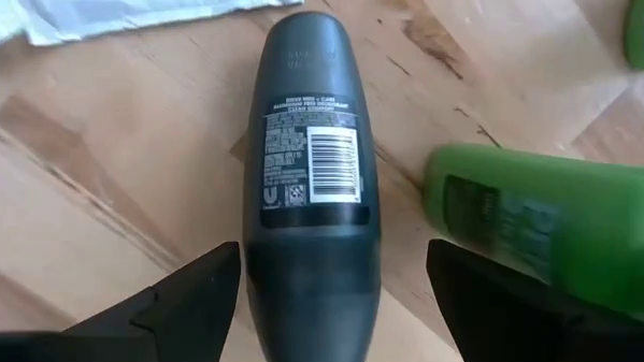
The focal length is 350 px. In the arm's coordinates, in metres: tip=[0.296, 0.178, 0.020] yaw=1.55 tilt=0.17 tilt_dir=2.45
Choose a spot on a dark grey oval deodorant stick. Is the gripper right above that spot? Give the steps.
Dark grey oval deodorant stick: pixel (311, 223)
Where the gripper would land: (341, 253)
Gap right in the image ≈ -0.010 m
Gap up in the image ≈ 0.012 m
Image right, in the arm's axes = (cos(yaw), sin(yaw)) = (cos(1.55), sin(1.55)) = (0.021, 1.000)
Image up, in the arm's axes = (-sin(yaw), cos(yaw)) = (-1.000, 0.021)
Move = gap right × image right + gap up × image up = -0.010 × (0.021, 1.000) + 0.012 × (-1.000, 0.021) = (-0.012, -0.010) m
Goal = tip + move = (0.296, 0.178) + (-0.012, -0.010) = (0.284, 0.168) m
Length of the move = √((-0.012)² + (-0.010)²) = 0.016 m
Lined up (within 0.02 m)? 0.016 < 0.02, so yes
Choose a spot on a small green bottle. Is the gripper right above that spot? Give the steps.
Small green bottle: pixel (544, 211)
Where the gripper would land: (341, 253)
Gap right in the image ≈ 0.044 m
Gap up in the image ≈ 0.020 m
Image right, in the arm's axes = (cos(yaw), sin(yaw)) = (cos(1.55), sin(1.55)) = (0.021, 1.000)
Image up, in the arm's axes = (-sin(yaw), cos(yaw)) = (-1.000, 0.021)
Move = gap right × image right + gap up × image up = 0.044 × (0.021, 1.000) + 0.020 × (-1.000, 0.021) = (-0.019, 0.044) m
Goal = tip + move = (0.296, 0.178) + (-0.019, 0.044) = (0.277, 0.222) m
Length of the move = √((-0.019)² + 0.044²) = 0.048 m
Lined up (within 0.02 m)? 0.048 ≥ 0.02, so no
